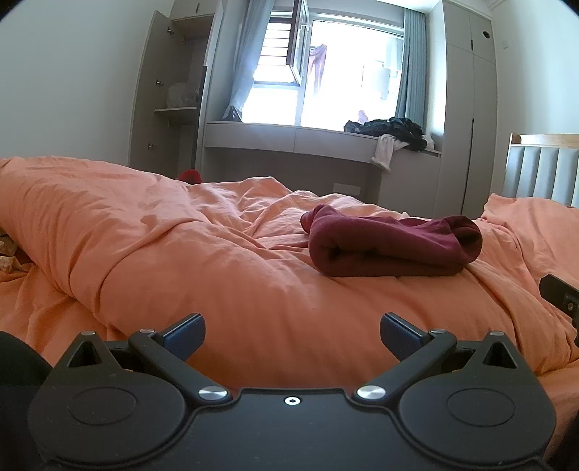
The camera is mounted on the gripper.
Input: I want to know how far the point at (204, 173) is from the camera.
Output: 194.2 centimetres
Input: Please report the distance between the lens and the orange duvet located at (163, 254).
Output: 28.2 centimetres
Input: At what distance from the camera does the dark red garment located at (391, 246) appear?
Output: 29.7 centimetres
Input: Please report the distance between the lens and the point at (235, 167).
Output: 232.8 centimetres
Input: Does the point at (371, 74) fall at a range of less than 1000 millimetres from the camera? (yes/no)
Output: No
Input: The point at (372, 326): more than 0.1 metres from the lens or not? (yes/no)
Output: Yes
